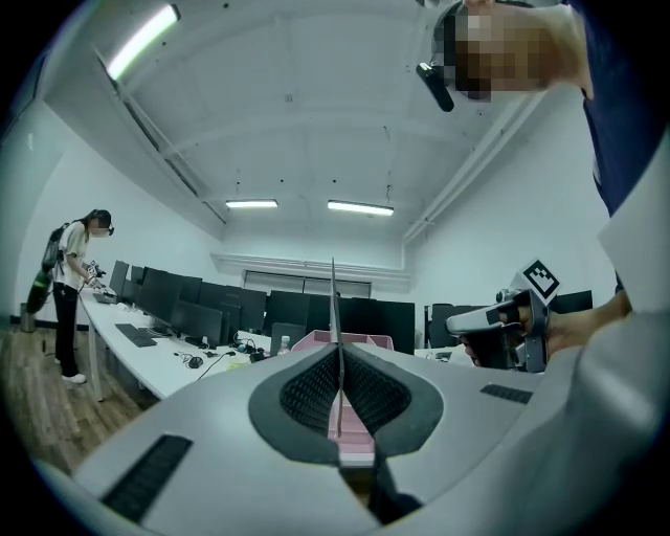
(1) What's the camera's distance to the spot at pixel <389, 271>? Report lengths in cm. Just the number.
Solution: 358.2
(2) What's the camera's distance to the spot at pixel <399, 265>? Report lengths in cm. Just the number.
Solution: 376.5
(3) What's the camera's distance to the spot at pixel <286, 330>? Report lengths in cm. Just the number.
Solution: 86.1
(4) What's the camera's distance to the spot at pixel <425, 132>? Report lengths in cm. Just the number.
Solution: 157.4
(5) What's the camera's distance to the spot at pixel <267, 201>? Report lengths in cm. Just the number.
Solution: 258.1
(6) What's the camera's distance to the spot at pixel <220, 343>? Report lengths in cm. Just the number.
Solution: 85.5
